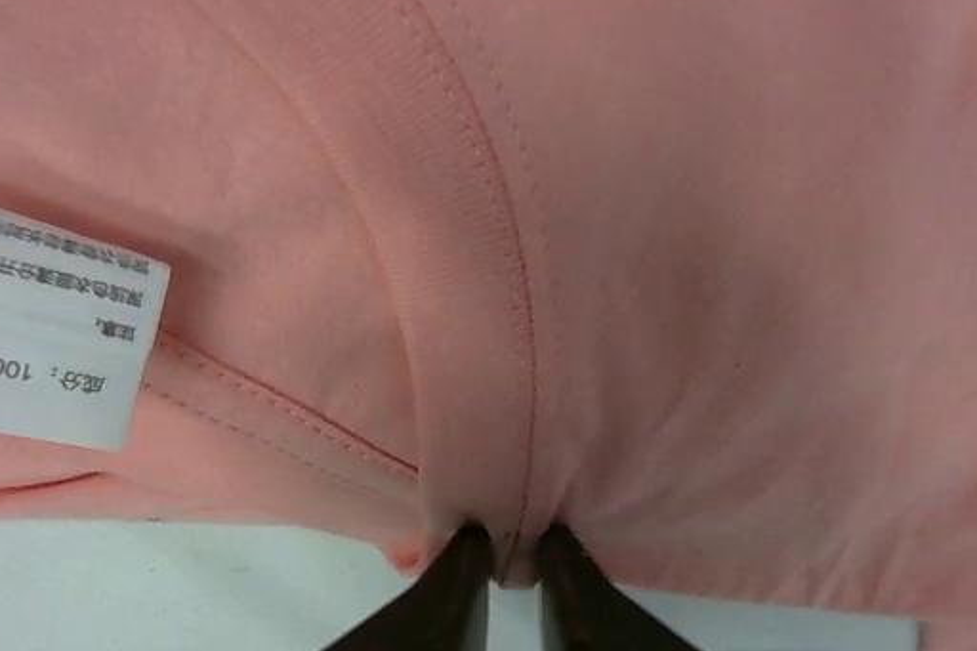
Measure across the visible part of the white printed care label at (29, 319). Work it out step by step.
Real span ~ 2.4 cm
Endpoints: (7, 431), (49, 225)
Span in the image = sqrt((49 - 7)**2 + (431 - 225)**2) = 210 px
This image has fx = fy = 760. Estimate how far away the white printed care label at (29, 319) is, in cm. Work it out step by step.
Distance from the camera = focal length * real span / span in the image = 760 * 2.4 / 210 = 8.7 cm
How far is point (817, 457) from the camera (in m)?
0.129
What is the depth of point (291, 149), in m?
0.098
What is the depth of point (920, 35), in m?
0.094
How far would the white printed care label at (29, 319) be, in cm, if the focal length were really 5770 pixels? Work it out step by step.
Distance from the camera = focal length * real span / span in the image = 5770 * 2.4 / 210 = 65.9 cm
